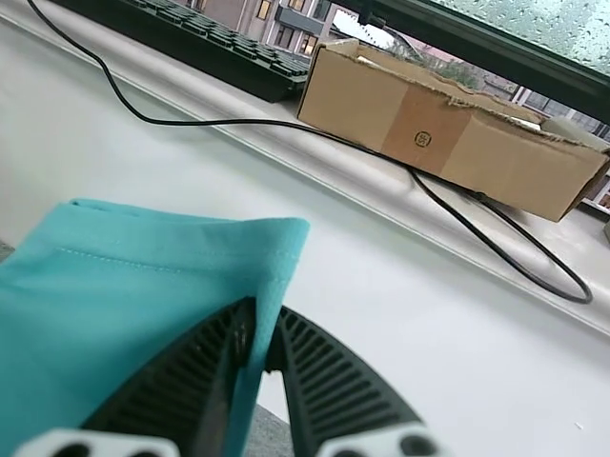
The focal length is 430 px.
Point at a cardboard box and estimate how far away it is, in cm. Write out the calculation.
Location: (438, 125)
Edges: (310, 74), (589, 186)
Apparent span = √((589 - 310)² + (186 - 74)²) = 301 px
Actual span ≈ 19.2 cm
Depth = focal length × actual span / apparent span = 430 × 19.2 / 301 = 27.4 cm
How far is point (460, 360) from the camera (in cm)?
33.2
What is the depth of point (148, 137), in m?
0.349
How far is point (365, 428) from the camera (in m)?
0.081
